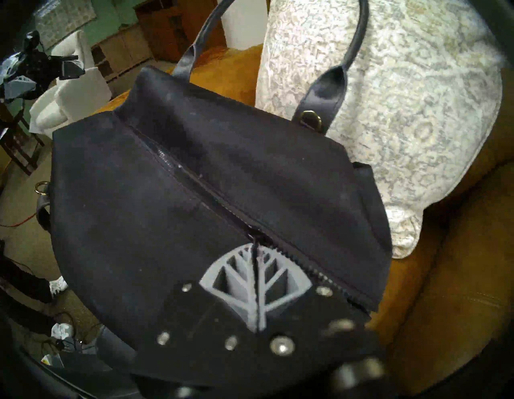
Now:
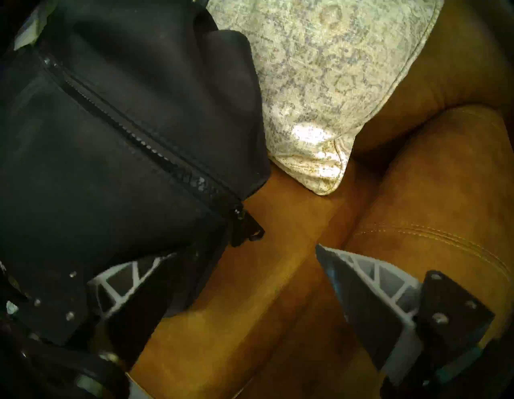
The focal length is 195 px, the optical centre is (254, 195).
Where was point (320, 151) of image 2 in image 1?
[399, 226]
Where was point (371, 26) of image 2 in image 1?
[453, 136]
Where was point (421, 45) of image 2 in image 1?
[486, 136]
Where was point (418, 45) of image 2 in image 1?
[484, 137]
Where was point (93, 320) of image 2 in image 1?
on the gripper
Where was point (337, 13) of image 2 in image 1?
[429, 129]
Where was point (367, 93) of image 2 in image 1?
[444, 183]
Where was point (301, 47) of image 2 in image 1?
[395, 155]
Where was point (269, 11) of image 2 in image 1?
[369, 124]
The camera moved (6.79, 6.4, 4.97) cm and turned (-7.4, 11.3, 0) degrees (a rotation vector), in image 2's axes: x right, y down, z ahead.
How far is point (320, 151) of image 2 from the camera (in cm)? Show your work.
Same point in image 1: (399, 226)
Lens distortion: too large to triangulate
Depth ≈ 24.4 cm
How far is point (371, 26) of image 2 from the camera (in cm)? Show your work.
Same point in image 1: (453, 136)
Lens distortion: too large to triangulate
Depth ≈ 13.6 cm
